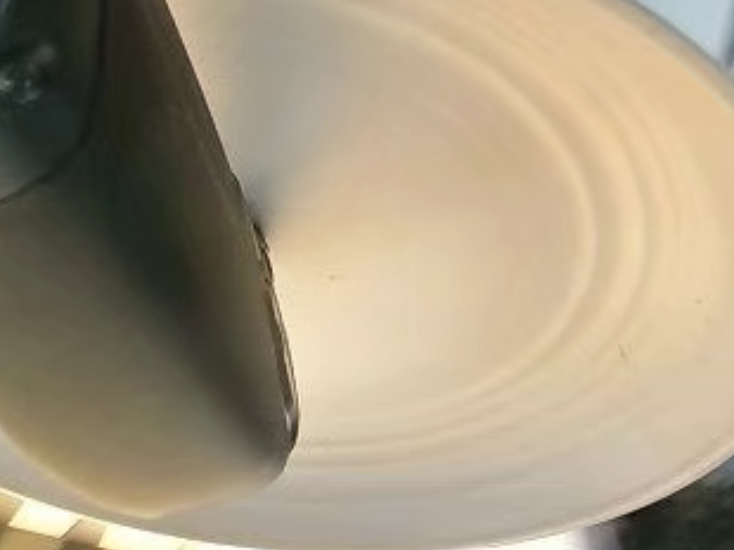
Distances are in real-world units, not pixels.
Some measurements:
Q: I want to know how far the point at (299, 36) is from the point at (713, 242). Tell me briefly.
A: Just about 82 mm.
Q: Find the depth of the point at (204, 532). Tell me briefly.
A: Roughly 210 mm.
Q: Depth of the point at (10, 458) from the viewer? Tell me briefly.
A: 186 mm or so.
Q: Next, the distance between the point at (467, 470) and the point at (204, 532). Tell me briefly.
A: 77 mm or so.
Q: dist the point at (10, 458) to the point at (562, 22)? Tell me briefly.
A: Best guess: 171 mm.
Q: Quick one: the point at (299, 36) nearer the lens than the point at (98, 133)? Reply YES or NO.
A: NO
